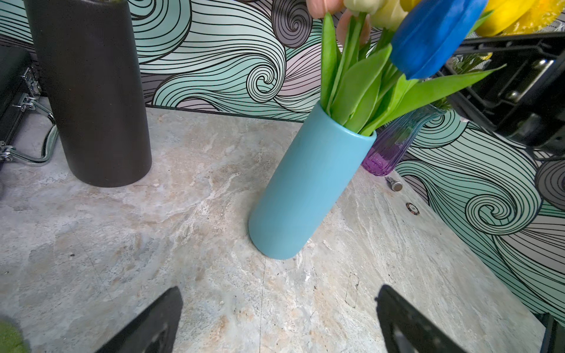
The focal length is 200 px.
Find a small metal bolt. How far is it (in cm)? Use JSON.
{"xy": [395, 184], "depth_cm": 60.0}
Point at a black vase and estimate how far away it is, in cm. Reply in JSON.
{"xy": [81, 31], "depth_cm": 17.8}
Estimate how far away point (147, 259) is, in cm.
25.7
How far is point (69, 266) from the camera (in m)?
0.224
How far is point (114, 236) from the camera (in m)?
0.258
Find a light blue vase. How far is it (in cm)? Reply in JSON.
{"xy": [326, 152], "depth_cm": 19.9}
